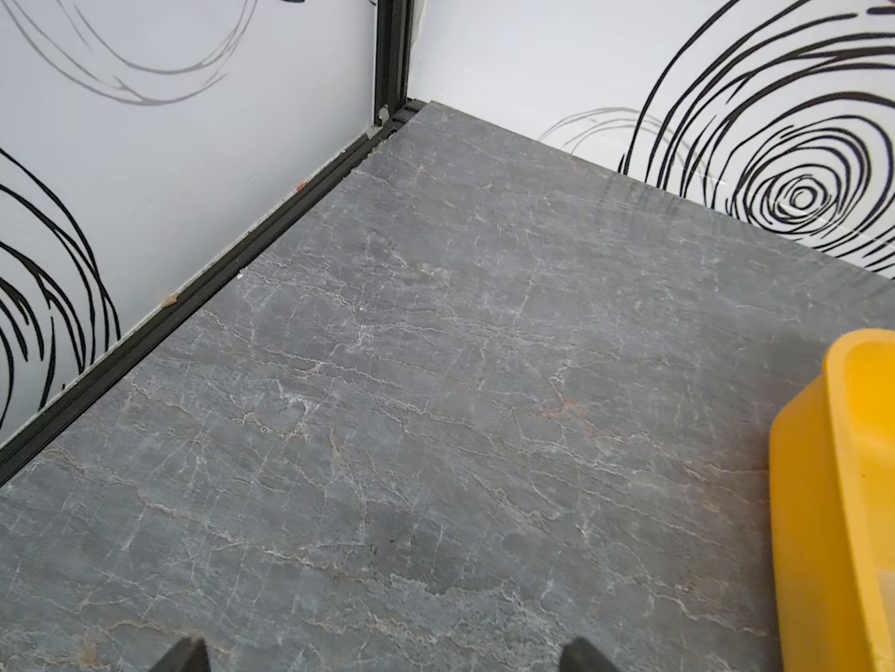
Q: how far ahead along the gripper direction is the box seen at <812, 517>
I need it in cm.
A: About 11.3 cm
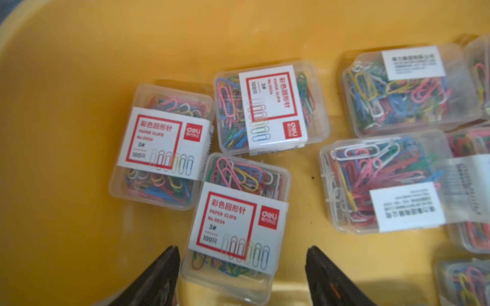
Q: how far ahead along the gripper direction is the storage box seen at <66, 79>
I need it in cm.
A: About 2.9 cm
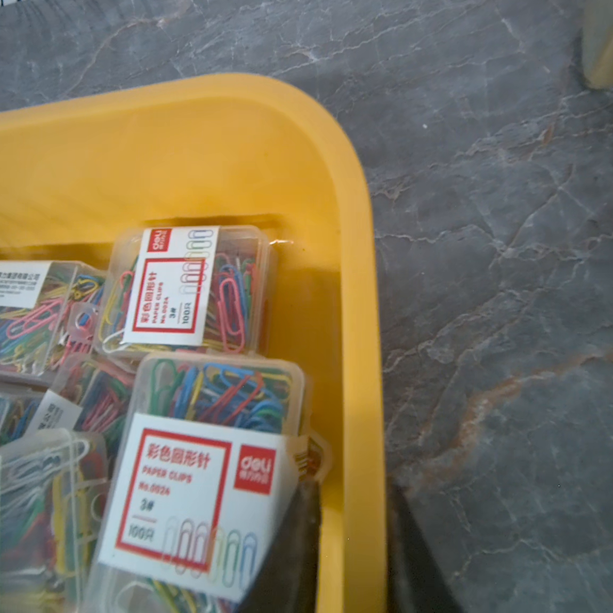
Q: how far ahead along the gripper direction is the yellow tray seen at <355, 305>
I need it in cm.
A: About 0.5 cm
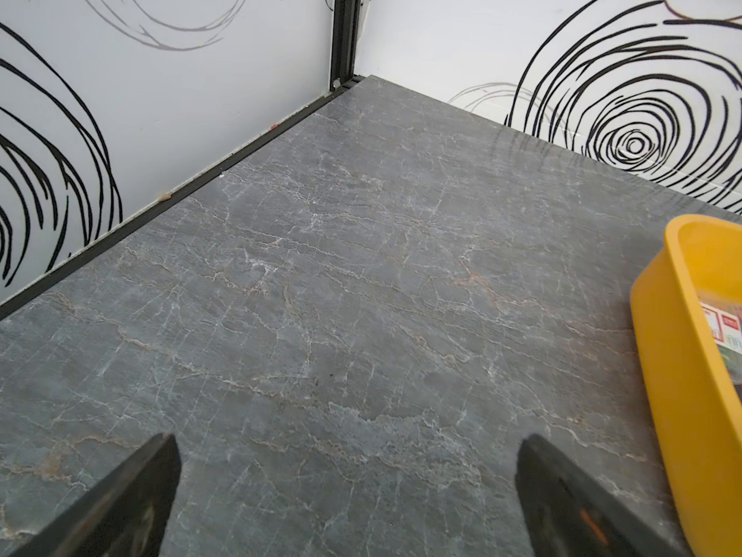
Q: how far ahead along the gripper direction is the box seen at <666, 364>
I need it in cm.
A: About 10.9 cm
